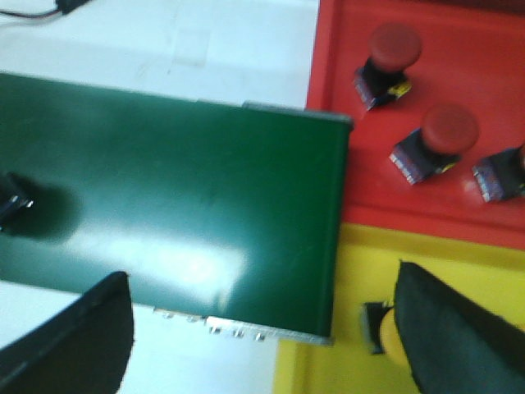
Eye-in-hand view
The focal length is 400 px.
Q: How wide does the red button at (394, 43) measure in cm? Roughly is fine. Tell me briefly.
A: Around 4 cm, I'd say.
Q: Which of the red plastic tray at (471, 65) and the red button at (394, 43) is the camera farther from? Tell me briefly.
A: The more distant is the red plastic tray.
